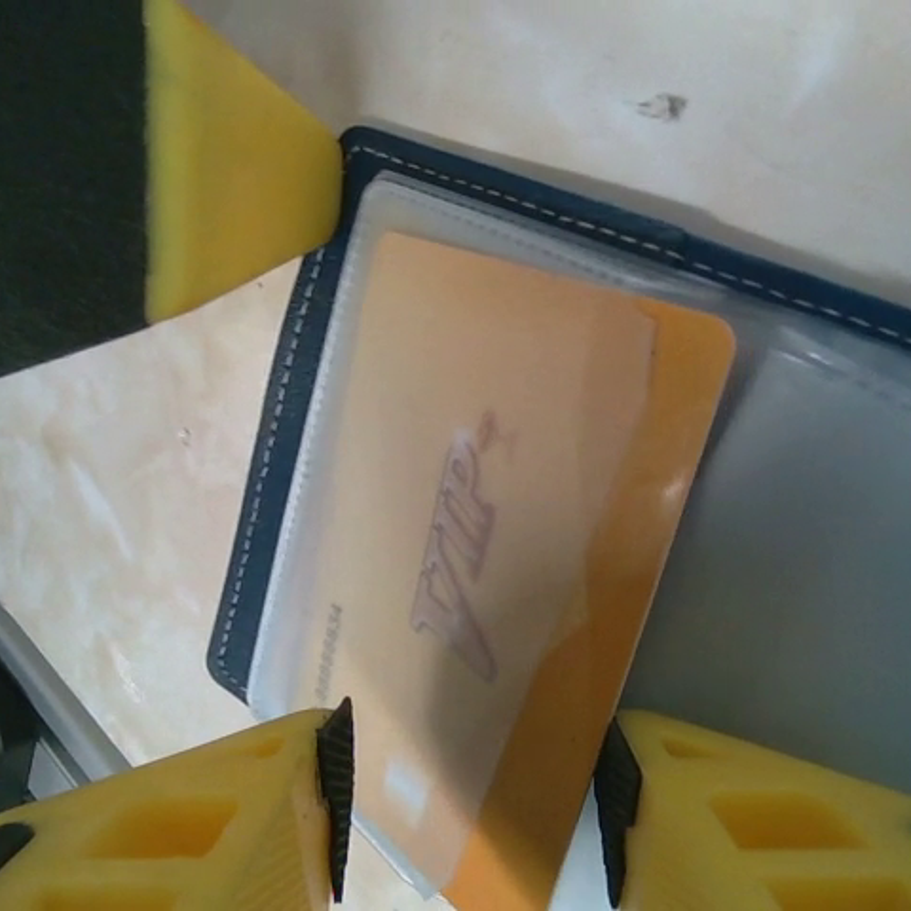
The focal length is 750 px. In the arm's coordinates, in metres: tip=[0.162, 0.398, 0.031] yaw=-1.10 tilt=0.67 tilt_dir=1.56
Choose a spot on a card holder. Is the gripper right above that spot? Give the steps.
Card holder: at (862, 612)
Where the gripper would land: (508, 719)
Error right in the picture ≈ 0.039 m
Error up in the picture ≈ 0.018 m
Picture right, in the arm's axes = (cos(yaw), sin(yaw)) = (cos(-1.10), sin(-1.10)) = (0.454, -0.891)
Picture up, in the arm's axes = (-sin(yaw), cos(yaw)) = (0.891, 0.454)
Move = error right × picture right + error up × picture up = 0.039 × (0.454, -0.891) + 0.018 × (0.891, 0.454) = (0.034, -0.027) m
Target = tip + move = (0.162, 0.398) + (0.034, -0.027) = (0.196, 0.371) m
Distance to move = √(0.034² + (-0.027)²) = 0.043 m
Lined up (within 0.02 m)? 0.043 ≥ 0.02, so no
